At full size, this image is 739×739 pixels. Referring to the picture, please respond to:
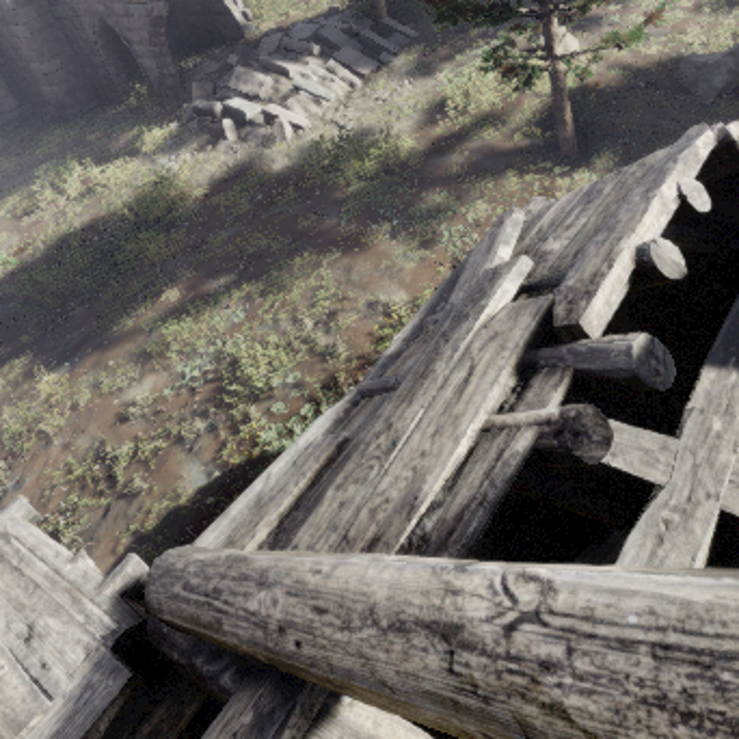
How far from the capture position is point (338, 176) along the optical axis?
1476cm

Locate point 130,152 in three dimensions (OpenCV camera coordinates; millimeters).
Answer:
(-6844, -6371, 19909)

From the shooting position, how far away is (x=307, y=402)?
430 inches

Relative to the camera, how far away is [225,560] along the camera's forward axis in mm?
3792

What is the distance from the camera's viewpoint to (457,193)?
12.9 metres

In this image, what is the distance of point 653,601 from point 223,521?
3.94 m

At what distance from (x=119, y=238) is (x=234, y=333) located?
5105 mm

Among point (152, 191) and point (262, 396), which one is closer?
point (262, 396)

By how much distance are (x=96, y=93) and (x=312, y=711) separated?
976 inches

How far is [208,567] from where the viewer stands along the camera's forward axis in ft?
12.8

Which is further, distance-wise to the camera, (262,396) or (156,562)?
(262,396)

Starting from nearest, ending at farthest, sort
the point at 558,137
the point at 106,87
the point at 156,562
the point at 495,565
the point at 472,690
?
the point at 472,690 → the point at 495,565 → the point at 156,562 → the point at 558,137 → the point at 106,87

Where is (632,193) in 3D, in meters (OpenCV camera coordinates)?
(1.96, -1.32, 4.86)

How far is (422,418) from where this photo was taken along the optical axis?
13.7ft

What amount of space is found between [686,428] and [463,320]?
161 centimetres

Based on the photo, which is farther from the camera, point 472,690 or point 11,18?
point 11,18

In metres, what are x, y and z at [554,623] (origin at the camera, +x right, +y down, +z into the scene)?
(0.43, 0.57, 1.66)

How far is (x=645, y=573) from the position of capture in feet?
5.17

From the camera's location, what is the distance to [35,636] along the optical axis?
4967 millimetres

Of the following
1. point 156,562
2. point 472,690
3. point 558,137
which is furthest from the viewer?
point 558,137

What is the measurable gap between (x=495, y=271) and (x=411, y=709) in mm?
3390

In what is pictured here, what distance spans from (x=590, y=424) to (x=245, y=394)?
27.9 ft

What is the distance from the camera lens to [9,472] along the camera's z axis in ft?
41.1
